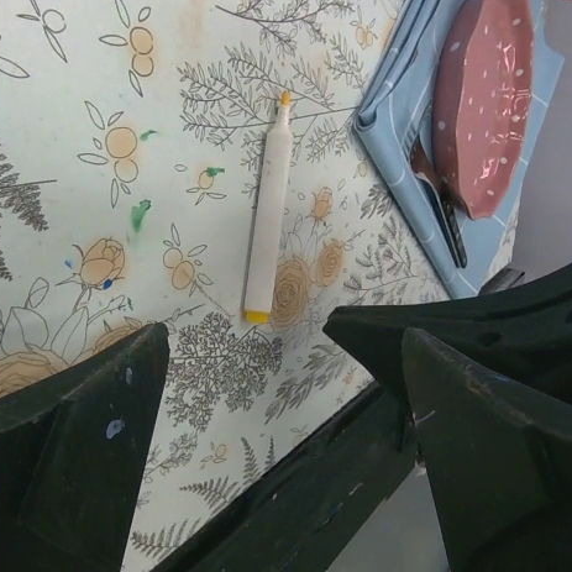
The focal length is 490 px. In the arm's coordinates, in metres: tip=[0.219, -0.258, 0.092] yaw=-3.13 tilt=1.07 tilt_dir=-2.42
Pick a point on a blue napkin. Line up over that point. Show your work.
Blue napkin: pixel (394, 109)
Going straight down, the gripper lands at: (134, 296)
Gap right in the picture ~ 0.186 m
Gap up in the picture ~ 0.081 m
Picture right, in the arm's axes = (cos(yaw), sin(yaw)) = (cos(-3.13), sin(-3.13)) = (-1.000, -0.012)
Picture up, in the arm's axes = (-sin(yaw), cos(yaw)) = (0.012, -1.000)
Move = gap right * picture right + gap up * picture up = 0.186 * (-1.000, -0.012) + 0.081 * (0.012, -1.000) = (-0.185, -0.083) m
Target = tip + move = (0.219, -0.258) + (-0.185, -0.083) = (0.034, -0.341) m
Distance to move = sqrt((-0.185)**2 + (-0.083)**2) = 0.203 m
Lined up before moving (within 0.02 m)? 0.203 >= 0.02, so no
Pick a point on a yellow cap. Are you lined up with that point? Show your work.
Yellow cap: pixel (257, 318)
Going straight down, the gripper lands at: (134, 296)
Gap right in the picture ~ 0.070 m
Gap up in the picture ~ -0.028 m
Picture right, in the arm's axes = (cos(yaw), sin(yaw)) = (cos(-3.13), sin(-3.13)) = (-1.000, -0.012)
Picture up, in the arm's axes = (-sin(yaw), cos(yaw)) = (0.012, -1.000)
Move = gap right * picture right + gap up * picture up = 0.070 * (-1.000, -0.012) + (-0.028) * (0.012, -1.000) = (-0.070, 0.027) m
Target = tip + move = (0.219, -0.258) + (-0.070, 0.027) = (0.149, -0.231) m
Distance to move = sqrt((-0.070)**2 + 0.027**2) = 0.075 m
Lined up (within 0.02 m)? 0.075 >= 0.02, so no
